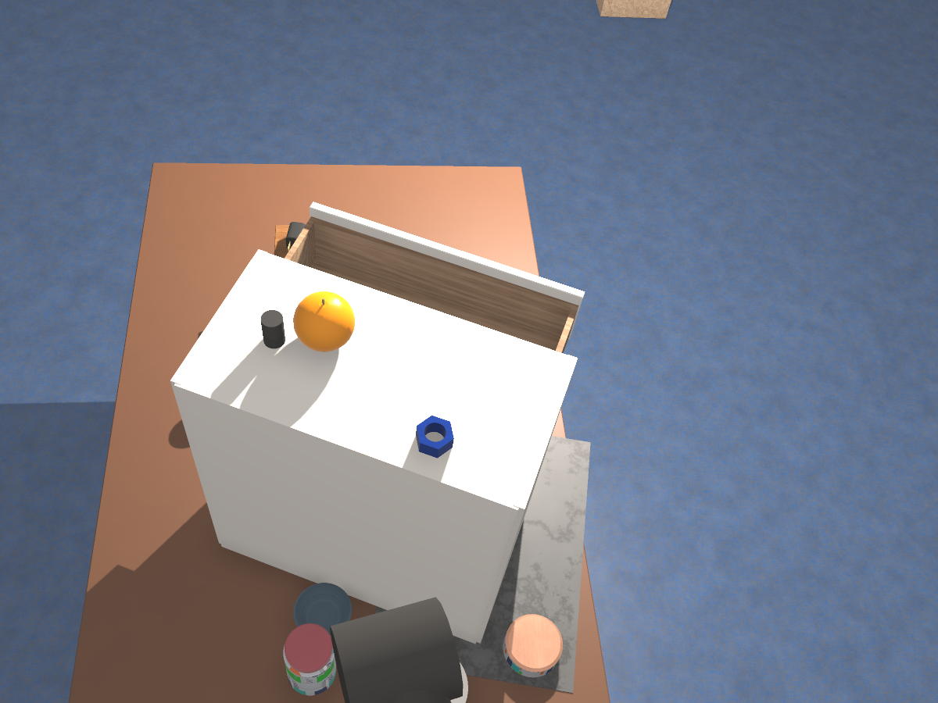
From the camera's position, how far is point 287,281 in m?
1.162

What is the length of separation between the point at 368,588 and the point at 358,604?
0.062 m

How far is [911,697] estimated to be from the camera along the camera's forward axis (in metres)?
2.305

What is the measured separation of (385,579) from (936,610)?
1.805 metres

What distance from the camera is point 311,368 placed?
109.1 cm

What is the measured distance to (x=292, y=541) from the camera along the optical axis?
51.61 inches

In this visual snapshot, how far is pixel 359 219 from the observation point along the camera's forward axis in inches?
49.39

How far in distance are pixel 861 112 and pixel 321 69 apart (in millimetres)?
2097

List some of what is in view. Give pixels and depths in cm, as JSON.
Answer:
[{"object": "bowl", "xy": [322, 606], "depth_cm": 138.7}, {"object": "jar", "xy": [309, 659], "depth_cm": 123.1}]

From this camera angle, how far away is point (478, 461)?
1.041 metres

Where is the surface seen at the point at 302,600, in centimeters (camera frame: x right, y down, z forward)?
(-24.7, 36.8, 137.4)

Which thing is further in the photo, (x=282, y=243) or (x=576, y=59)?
(x=576, y=59)

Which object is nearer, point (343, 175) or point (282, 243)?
point (282, 243)

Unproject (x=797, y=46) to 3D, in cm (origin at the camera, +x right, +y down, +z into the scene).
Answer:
(136.1, -126.4, 384.3)

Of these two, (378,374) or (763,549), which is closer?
(378,374)

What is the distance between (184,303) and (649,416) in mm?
1488

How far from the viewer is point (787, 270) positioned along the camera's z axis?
10.179 feet

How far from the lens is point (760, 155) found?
342.5 cm
